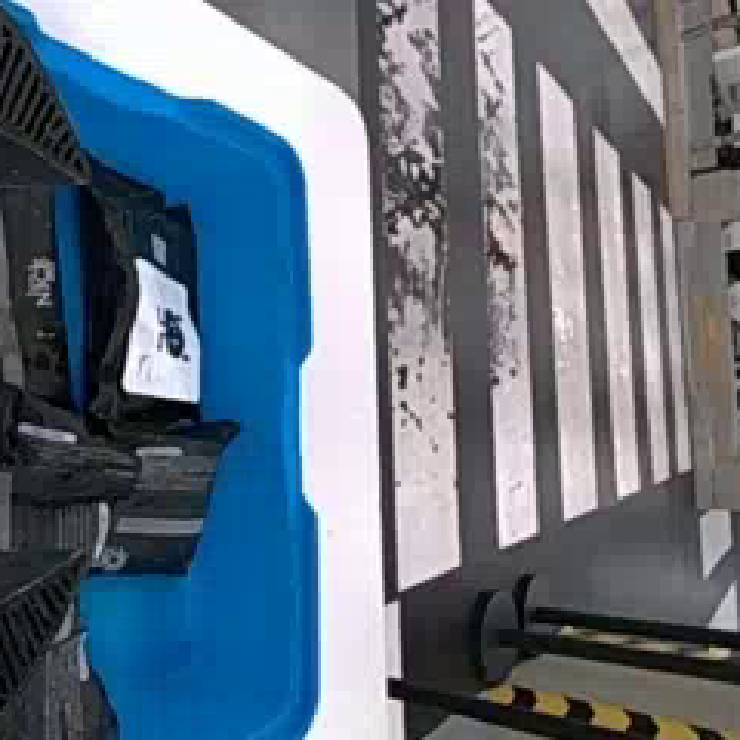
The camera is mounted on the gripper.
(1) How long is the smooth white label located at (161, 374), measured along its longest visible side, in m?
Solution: Somewhere around 0.06 meters.
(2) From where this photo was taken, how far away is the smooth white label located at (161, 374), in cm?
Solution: Estimated at 32 centimeters.
